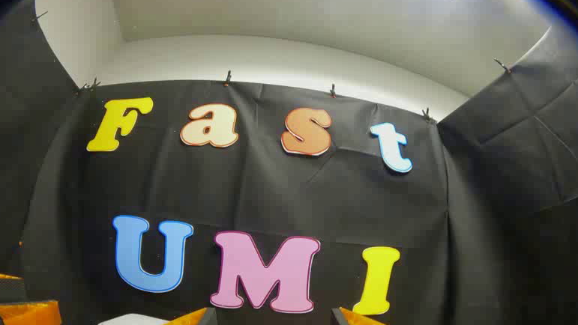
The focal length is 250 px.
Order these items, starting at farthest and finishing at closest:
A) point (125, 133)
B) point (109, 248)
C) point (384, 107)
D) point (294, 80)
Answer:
point (294, 80) > point (384, 107) > point (125, 133) > point (109, 248)

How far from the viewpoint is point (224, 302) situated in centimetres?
63.6

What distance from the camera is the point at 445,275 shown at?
75.6cm

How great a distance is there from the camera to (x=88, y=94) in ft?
3.01

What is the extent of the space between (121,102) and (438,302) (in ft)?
5.80

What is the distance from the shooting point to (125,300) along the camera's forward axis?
582 millimetres

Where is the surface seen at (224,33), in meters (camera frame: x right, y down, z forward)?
(-0.719, -1.861, 2.478)

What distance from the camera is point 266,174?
86.2 cm

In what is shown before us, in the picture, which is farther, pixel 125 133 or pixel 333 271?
pixel 125 133

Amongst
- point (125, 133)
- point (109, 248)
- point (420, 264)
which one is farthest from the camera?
point (125, 133)

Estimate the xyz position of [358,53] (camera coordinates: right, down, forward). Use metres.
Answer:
(0.870, -1.573, 2.609)

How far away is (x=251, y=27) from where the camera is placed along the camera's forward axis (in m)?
2.40

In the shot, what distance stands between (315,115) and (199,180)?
590 millimetres

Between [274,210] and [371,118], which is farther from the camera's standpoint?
[371,118]

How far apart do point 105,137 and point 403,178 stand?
1.30 meters

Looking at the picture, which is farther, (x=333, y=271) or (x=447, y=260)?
(x=447, y=260)

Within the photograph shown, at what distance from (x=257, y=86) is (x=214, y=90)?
0.705ft

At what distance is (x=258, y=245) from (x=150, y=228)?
39.3 centimetres

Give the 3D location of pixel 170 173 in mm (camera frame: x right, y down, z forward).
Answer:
(-440, 32, 818)

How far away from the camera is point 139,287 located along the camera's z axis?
1.991ft

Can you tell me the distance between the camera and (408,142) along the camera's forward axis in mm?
1081

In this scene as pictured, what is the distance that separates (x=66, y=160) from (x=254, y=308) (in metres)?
1.00

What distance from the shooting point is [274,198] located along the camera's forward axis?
2.683 feet
